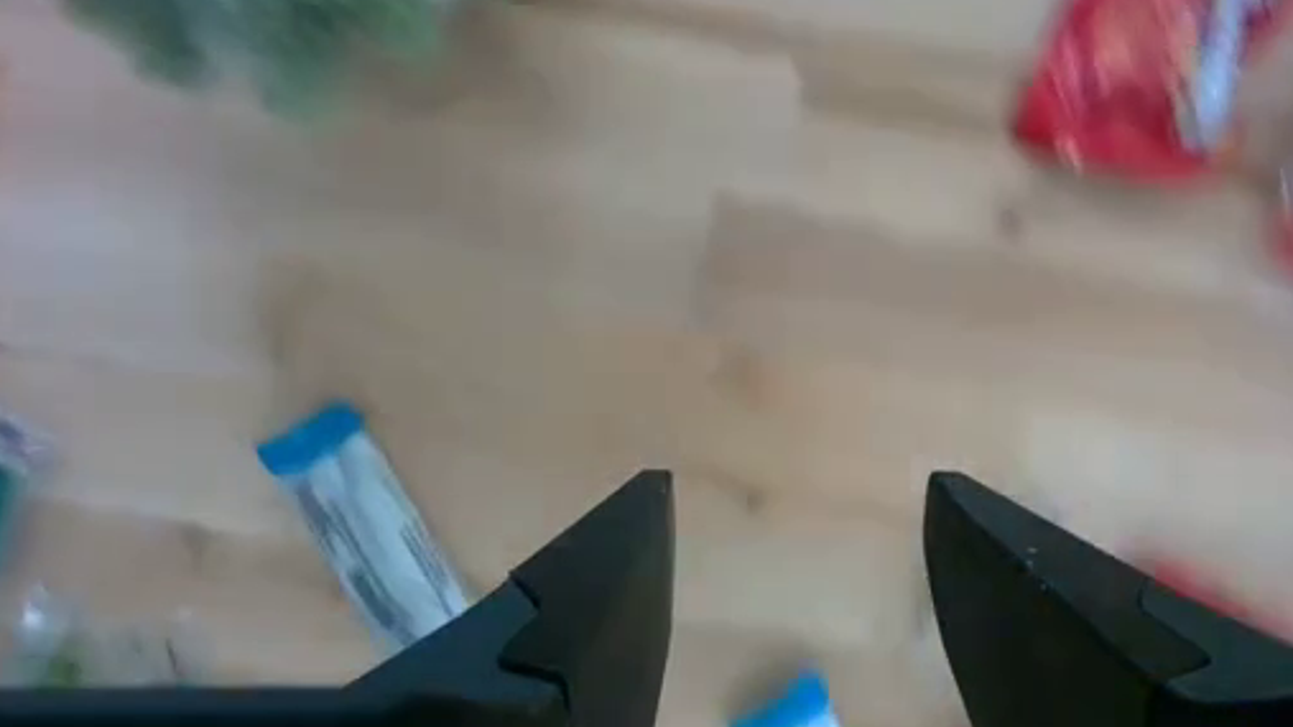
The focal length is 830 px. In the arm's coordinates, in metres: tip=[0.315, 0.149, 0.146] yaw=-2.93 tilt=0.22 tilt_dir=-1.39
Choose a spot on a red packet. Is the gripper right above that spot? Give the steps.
Red packet: pixel (1136, 47)
Going straight down, the gripper lands at: (774, 368)
Offset right in the image ≈ 0.108 m
Offset up in the image ≈ 0.098 m
Image right, in the arm's axes = (cos(yaw), sin(yaw)) = (cos(-2.93), sin(-2.93)) = (-0.978, -0.210)
Image up, in the arm's axes = (-sin(yaw), cos(yaw)) = (0.210, -0.978)
Move = offset right × image right + offset up × image up = 0.108 × (-0.978, -0.210) + 0.098 × (0.210, -0.978) = (-0.085, -0.119) m
Goal = tip + move = (0.315, 0.149) + (-0.085, -0.119) = (0.230, 0.030) m
Distance to move = √((-0.085)² + (-0.119)²) = 0.146 m
Lined up (within 0.02 m)? 0.146 ≥ 0.02, so no
